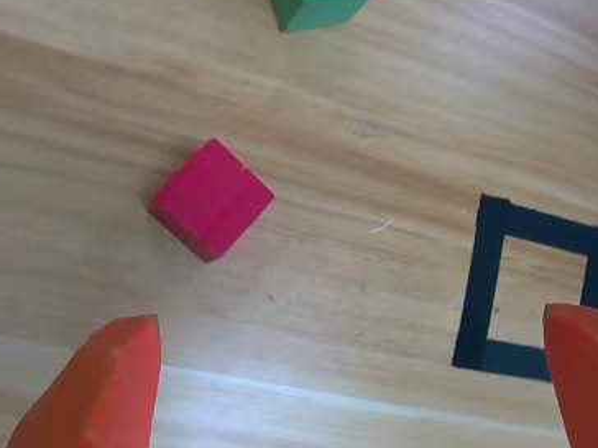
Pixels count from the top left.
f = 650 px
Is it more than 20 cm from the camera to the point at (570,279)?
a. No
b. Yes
b

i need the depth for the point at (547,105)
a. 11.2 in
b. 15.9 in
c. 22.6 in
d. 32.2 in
b

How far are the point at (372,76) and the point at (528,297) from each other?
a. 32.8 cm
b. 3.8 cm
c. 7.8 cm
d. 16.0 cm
d

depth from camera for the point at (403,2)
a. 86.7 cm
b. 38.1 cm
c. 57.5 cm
b

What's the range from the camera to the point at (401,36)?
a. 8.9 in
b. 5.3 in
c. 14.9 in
c

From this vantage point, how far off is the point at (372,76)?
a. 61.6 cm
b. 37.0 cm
b

